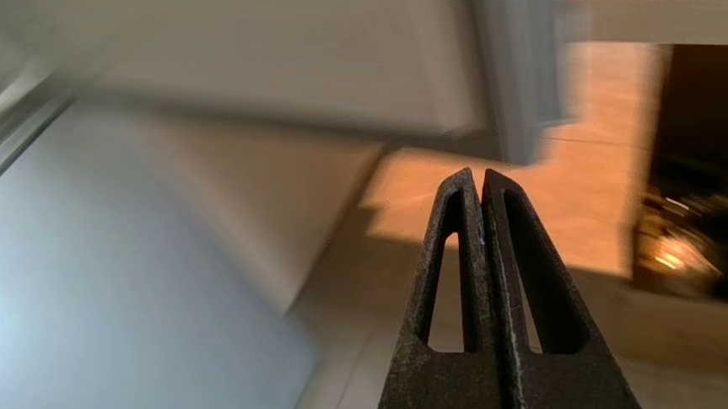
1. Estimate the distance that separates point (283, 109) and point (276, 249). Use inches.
29.2
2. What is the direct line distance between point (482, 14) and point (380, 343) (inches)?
40.3
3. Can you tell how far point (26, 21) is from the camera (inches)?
18.4
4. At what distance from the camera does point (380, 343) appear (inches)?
48.1
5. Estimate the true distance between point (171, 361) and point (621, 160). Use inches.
43.4
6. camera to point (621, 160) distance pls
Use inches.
52.3
